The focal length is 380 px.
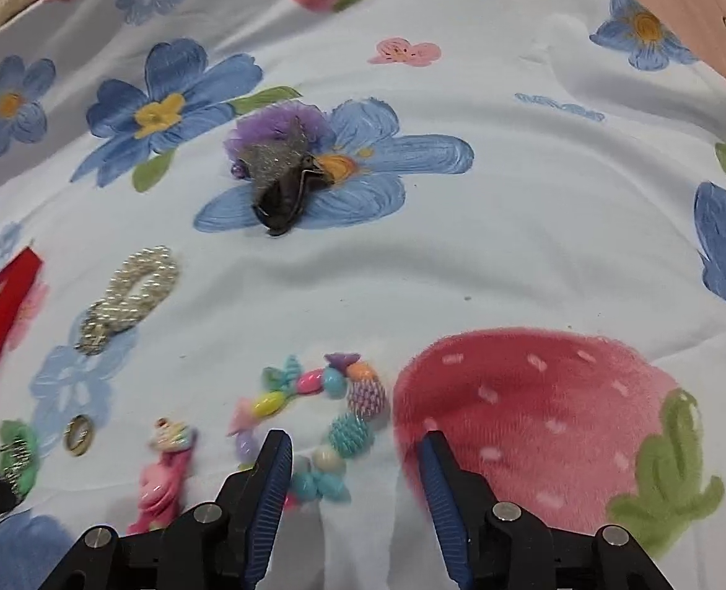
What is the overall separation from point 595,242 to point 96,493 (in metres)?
0.262

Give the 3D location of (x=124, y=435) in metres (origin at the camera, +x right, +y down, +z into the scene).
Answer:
(-0.113, 0.063, 0.145)

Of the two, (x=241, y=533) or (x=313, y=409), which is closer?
(x=241, y=533)

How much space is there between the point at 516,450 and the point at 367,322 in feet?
0.255

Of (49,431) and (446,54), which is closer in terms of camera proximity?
(49,431)

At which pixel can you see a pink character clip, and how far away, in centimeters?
(165, 475), 11.7 centimeters

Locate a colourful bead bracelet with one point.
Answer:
(344,407)

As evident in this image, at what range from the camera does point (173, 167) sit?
0.309m

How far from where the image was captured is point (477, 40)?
1.184 feet

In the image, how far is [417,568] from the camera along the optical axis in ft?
0.292

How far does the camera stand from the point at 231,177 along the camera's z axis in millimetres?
275

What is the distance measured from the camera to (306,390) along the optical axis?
0.140m

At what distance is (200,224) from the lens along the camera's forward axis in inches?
9.26

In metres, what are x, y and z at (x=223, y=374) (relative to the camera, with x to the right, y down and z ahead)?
(-0.060, 0.033, 0.155)

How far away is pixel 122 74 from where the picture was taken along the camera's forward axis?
40.0 centimetres

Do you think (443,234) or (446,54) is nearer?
(443,234)

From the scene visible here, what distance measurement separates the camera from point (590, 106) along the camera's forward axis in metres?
0.289

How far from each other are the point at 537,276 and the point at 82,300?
292mm

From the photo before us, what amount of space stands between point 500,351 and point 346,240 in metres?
0.091
